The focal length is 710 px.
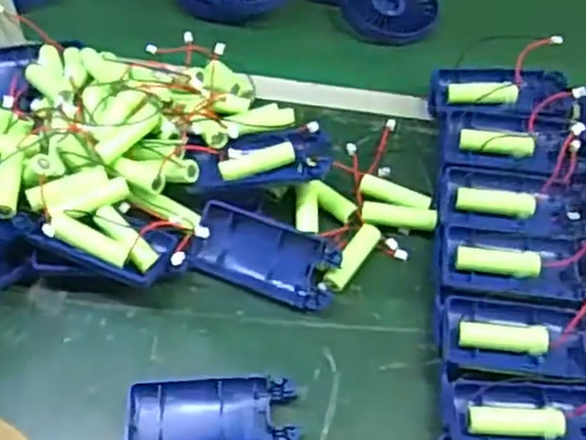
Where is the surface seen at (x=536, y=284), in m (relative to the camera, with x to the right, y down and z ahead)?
(0.148, 0.039, 0.435)

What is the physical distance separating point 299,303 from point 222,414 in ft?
0.269

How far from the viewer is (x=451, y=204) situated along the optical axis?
46.6cm

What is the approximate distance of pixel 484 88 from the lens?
0.516 metres

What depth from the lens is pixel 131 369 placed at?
41.8cm

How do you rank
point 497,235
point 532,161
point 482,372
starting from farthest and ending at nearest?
point 532,161 > point 497,235 > point 482,372

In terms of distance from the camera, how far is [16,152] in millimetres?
450

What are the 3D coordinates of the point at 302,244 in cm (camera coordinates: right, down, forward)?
(0.6, 1.5, 44.9)

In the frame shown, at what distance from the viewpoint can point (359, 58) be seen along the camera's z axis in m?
0.650

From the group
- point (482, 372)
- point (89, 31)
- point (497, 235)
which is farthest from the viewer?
point (89, 31)

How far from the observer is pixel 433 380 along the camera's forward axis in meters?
0.425

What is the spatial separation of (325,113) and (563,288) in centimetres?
21.2

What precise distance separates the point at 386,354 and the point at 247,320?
0.286 feet

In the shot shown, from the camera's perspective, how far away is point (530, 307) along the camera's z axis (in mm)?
426

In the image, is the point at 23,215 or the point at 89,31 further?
the point at 89,31

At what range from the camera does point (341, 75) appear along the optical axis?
65.4 cm

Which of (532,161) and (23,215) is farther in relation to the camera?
(532,161)

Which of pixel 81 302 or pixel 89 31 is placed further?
pixel 89 31

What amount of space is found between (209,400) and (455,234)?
7.23 inches

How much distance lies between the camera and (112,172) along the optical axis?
44.2cm

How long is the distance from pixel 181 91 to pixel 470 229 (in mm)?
216

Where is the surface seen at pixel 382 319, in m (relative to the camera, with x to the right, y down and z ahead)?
(0.056, 0.062, 0.445)

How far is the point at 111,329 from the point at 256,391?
0.098m
